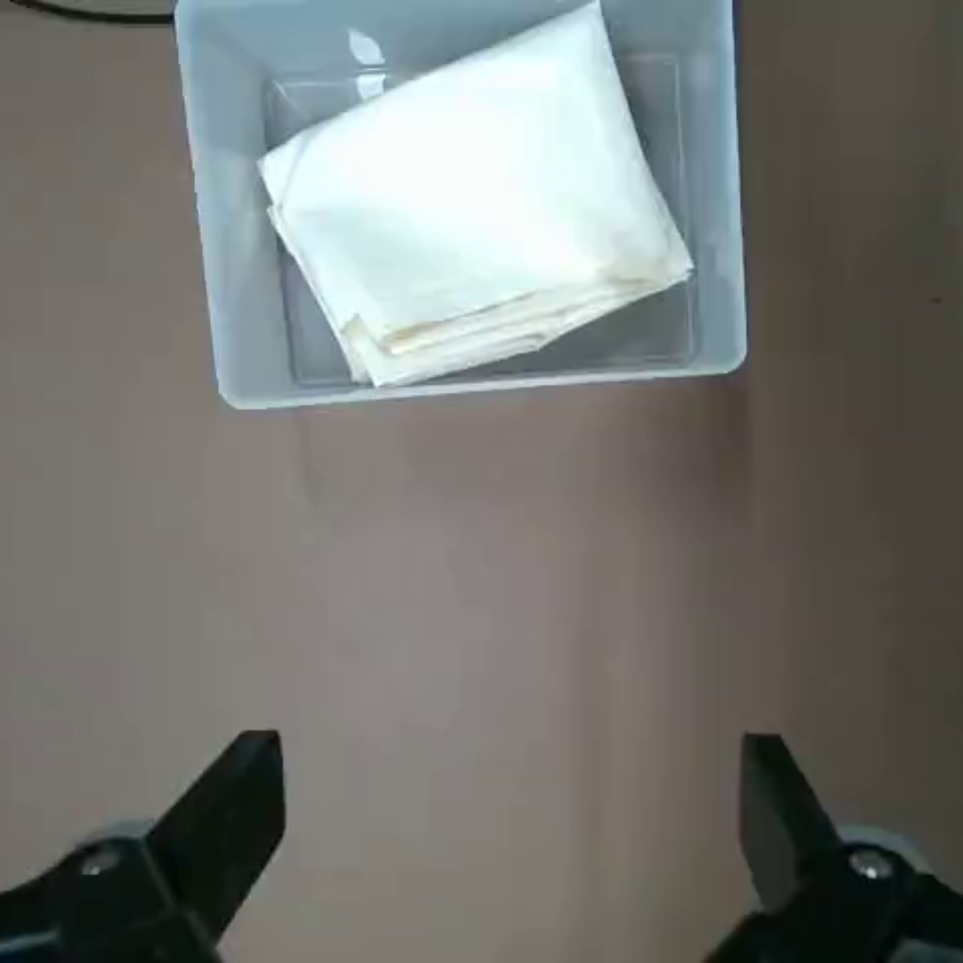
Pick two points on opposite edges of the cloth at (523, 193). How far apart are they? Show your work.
Physical size ≈ 23.8 cm
Edges: (311, 286), (639, 143)
Apparent size = √((639 - 311)² + (286 - 143)²) = 358 px
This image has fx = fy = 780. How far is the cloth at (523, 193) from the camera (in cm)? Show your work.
Distance from the camera = focal length × physical size / apparent size = 780 × 23.8 / 358 = 51.9 cm
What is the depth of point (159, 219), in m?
0.564
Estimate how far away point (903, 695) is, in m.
0.593
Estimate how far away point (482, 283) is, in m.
0.526
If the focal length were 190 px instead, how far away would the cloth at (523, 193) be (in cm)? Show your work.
Distance from the camera = focal length × physical size / apparent size = 190 × 23.8 / 358 = 12.6 cm
